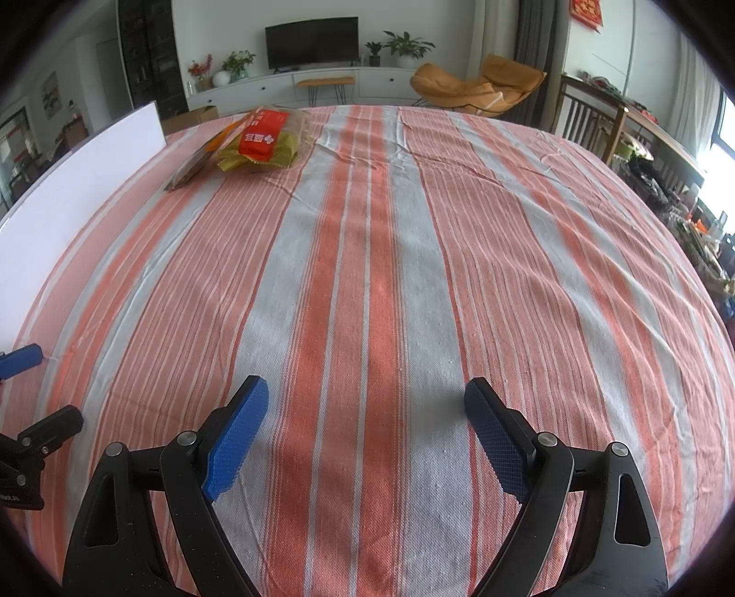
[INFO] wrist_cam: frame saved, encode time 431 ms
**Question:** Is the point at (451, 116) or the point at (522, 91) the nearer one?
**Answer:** point at (451, 116)

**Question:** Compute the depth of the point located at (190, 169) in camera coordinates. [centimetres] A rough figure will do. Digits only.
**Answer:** 24

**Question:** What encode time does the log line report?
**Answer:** 431 ms

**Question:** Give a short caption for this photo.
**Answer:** Gripper over a striped tablecloth

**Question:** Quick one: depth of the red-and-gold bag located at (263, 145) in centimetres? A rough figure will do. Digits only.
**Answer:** 21

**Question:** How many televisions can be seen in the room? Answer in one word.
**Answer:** One

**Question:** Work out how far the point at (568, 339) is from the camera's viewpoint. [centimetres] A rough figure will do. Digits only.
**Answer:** 13

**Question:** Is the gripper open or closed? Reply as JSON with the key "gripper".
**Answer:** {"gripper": "open"}

